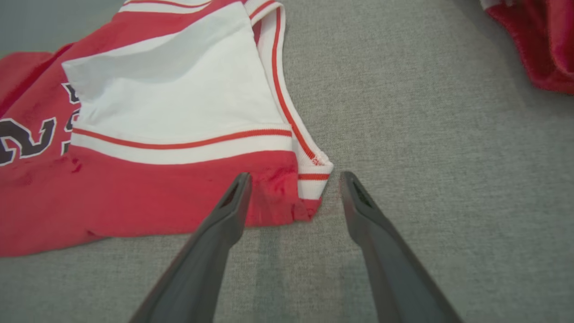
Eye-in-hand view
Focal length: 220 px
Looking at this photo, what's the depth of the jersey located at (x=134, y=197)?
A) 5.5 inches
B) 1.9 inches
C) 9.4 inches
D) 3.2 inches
A) 5.5 inches
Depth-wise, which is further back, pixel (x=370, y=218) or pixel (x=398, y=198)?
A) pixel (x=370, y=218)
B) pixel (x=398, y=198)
B) pixel (x=398, y=198)
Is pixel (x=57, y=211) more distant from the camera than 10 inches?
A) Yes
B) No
B) No
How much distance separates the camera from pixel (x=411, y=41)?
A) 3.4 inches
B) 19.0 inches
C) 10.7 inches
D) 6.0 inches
D) 6.0 inches
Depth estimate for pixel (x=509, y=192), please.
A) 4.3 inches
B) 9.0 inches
A) 4.3 inches
